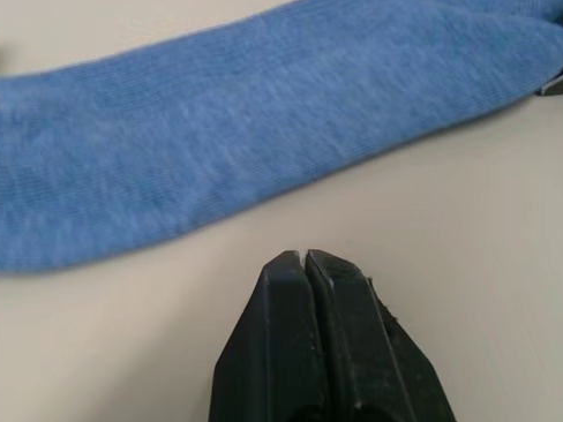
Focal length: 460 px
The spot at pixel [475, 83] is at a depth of 12.7 cm.
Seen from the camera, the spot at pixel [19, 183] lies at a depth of 11.2 cm.
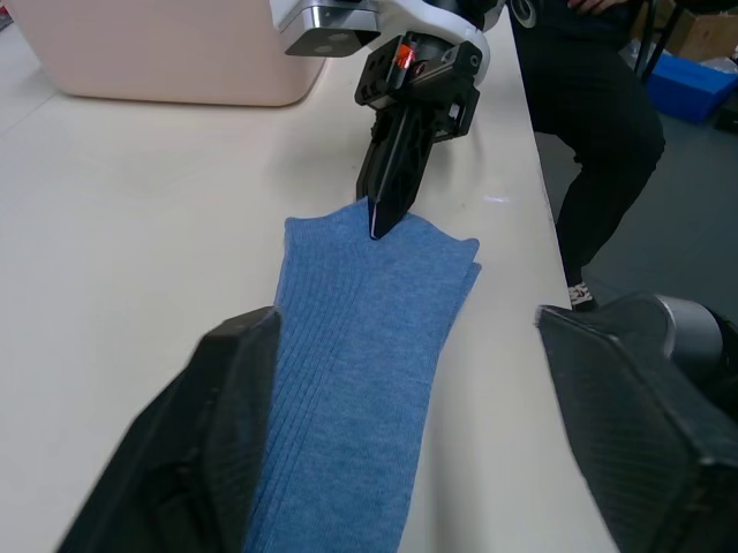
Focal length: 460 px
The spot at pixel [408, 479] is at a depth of 16.7 cm.
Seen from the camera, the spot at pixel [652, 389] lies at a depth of 6.3 cm.
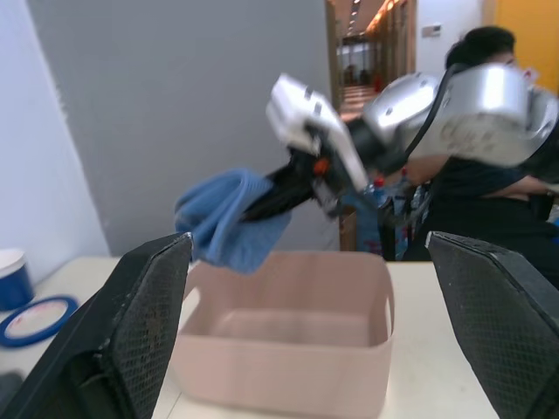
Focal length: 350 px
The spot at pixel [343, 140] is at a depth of 25.2 cm.
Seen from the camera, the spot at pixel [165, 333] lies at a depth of 7.8 cm.
